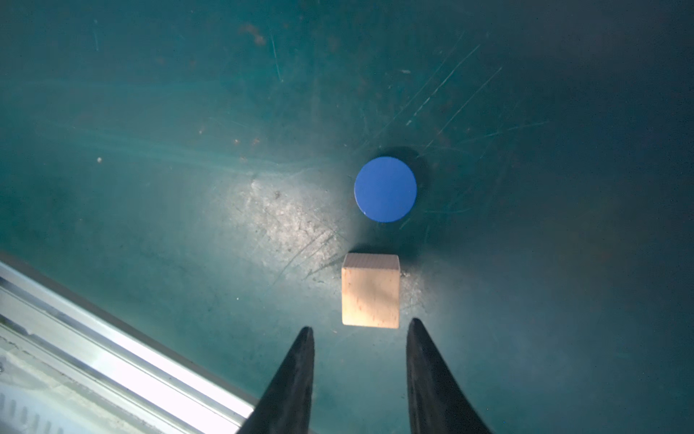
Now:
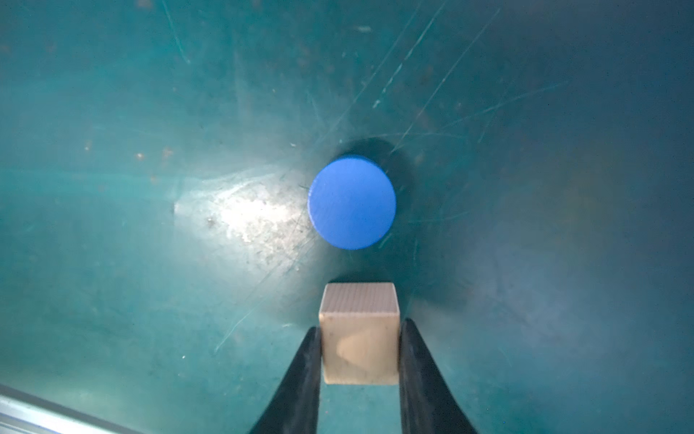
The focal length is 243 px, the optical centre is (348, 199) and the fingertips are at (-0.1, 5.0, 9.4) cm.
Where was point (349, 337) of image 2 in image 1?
[363, 287]
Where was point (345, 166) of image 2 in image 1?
[383, 162]
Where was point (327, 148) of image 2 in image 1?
[369, 150]
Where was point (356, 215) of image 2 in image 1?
[387, 198]
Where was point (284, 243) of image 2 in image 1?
[328, 217]
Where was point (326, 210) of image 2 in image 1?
[366, 192]
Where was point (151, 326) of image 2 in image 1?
[217, 270]
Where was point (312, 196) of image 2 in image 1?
[357, 181]
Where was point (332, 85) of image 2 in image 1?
[379, 106]
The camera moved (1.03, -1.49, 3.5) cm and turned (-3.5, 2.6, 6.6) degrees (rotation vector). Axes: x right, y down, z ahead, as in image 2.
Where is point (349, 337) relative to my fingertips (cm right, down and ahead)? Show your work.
Match in image 1: (363, 287)
Lens distortion: small
With the camera's turn undone = (363, 287) rotated by (3.5, -2.6, -6.6) degrees = (361, 269)
Parallax in y = 269 - 337 = -68 px
Pixels from centre = 269 - 199 = 70 px
Depth = (focal length · move down - pixels from centre · move ahead) / parallax = (243 · (-1.49) - 70 · 3.5) / (-68) = (-362.07 - 245) / (-68) = -607.07 / (-68) = 8.9 cm
Right of the camera ≈ 0.0 cm
Down from the camera ≈ 4.7 cm
Offset = (right, down, depth) - fingertips = (0.0, 4.7, 8.9) - (-0.1, 5.0, 9.4) = (0.1, -0.3, -0.5) cm
Is that point where the fingertips would close? yes
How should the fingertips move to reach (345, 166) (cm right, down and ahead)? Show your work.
Match in image 1: (383, 162)
Lens distortion: small
With the camera's turn undone = (383, 162) rotated by (3.5, -2.6, -6.6) degrees = (367, 144)
Parallax in x = 367 - 345 = 22 px
Pixels from centre = 367 - 348 = 19 px
Depth = (focal length · move right - pixels from centre · move ahead) / parallax = (243 · 1.03 - 19 · 3.5) / 22 = (250.29 - 66.5) / 22 = 183.79 / 22 = 8.4 cm
Right of the camera = (x - centre x) · depth / focal length = (345 - 348) · 8.4 / 243 = -0.1 cm
Down from the camera = (y - centre y) · depth / focal length = (166 - 199) · 8.4 / 243 = -1.1 cm
Offset = (right, down, depth) - fingertips = (-0.1, -1.1, 8.4) - (-0.1, 5.0, 9.4) = (0.0, -6.1, -1.0) cm
Is that point where the fingertips would close? no
